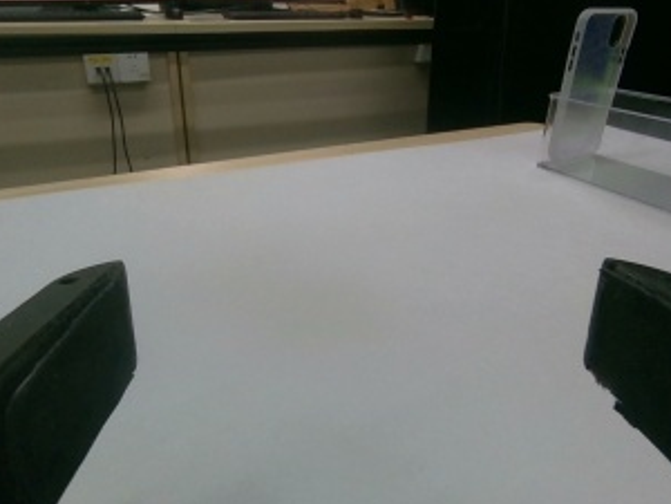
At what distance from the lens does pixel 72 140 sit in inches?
51.67

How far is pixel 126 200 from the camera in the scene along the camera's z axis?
389 mm

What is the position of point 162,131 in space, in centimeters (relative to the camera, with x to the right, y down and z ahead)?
(-53.2, -37.0, 145.3)

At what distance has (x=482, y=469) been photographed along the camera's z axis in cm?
19.0

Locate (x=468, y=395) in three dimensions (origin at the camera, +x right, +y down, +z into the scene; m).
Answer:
(0.060, 0.065, 0.224)

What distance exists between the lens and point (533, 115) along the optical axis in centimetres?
136.2

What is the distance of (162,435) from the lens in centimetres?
19.4

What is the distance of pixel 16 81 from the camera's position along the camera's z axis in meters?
1.183

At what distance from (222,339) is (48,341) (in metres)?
0.186

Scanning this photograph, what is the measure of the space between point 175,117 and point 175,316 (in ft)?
4.393

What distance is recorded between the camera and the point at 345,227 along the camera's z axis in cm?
37.0

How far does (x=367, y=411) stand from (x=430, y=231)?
0.187 meters

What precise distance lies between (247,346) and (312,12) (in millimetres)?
1721

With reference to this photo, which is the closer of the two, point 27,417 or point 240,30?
point 27,417

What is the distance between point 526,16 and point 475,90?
0.240 metres

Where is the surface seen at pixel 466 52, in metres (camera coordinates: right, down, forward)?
(0.375, -0.574, 1.409)

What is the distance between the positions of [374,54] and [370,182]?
145.8cm

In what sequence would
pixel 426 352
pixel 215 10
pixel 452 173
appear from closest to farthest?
pixel 426 352 → pixel 452 173 → pixel 215 10

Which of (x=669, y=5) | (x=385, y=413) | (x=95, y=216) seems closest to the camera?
(x=385, y=413)

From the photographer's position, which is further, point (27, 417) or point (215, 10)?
point (215, 10)

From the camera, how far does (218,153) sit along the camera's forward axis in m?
1.596

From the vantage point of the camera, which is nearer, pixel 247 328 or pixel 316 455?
pixel 316 455

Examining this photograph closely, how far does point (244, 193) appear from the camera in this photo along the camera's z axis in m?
0.414
